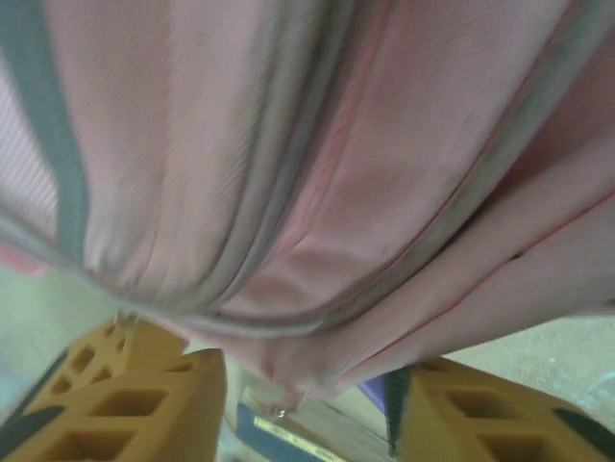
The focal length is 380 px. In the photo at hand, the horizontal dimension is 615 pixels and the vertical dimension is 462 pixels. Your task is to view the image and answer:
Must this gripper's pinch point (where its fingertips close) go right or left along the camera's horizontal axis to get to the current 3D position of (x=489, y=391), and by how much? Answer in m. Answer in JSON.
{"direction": "right", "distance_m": 0.034}

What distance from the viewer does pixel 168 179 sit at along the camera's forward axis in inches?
3.20

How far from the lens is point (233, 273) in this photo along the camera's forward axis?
86 millimetres

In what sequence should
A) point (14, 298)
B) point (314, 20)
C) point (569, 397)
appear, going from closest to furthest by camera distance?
point (314, 20)
point (569, 397)
point (14, 298)

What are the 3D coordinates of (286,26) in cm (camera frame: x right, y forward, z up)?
(-0.3, 5.9, 3.2)

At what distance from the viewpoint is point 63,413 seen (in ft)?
0.204

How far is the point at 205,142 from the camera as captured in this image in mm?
74

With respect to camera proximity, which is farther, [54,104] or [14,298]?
[14,298]

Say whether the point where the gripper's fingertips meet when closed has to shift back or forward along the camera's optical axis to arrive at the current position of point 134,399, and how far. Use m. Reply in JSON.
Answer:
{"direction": "back", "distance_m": 0.022}

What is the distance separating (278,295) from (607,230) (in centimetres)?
6.4

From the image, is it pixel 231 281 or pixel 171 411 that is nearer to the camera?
pixel 171 411

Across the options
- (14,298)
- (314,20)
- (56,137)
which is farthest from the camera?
(14,298)

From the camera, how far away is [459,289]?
72mm

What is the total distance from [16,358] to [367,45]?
0.773 metres

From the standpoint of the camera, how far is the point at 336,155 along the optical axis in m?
0.078

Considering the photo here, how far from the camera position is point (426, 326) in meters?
0.075

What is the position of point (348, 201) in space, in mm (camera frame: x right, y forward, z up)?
(9, 82, 6)

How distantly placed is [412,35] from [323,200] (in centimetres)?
3.6

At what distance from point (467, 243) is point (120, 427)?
6.8cm

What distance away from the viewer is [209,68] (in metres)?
0.067

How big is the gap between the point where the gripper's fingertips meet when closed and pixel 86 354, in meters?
0.112

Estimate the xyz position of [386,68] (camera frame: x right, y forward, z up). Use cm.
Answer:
(1.5, 7.0, 3.0)

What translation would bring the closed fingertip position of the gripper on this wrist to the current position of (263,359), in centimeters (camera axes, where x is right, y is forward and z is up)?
(-1.2, 0.5, 0.0)

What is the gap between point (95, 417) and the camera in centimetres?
6.1

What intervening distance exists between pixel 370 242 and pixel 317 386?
0.039m

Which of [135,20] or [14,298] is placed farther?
[14,298]

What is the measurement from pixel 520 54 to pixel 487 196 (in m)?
0.026
